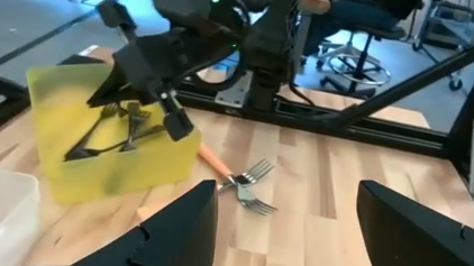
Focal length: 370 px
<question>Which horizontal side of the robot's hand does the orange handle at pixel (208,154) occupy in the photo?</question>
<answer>Left.</answer>
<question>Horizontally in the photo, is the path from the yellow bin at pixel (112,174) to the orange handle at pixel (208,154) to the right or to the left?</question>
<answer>Right.</answer>
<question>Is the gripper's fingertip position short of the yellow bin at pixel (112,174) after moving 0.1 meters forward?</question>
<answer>Yes.</answer>
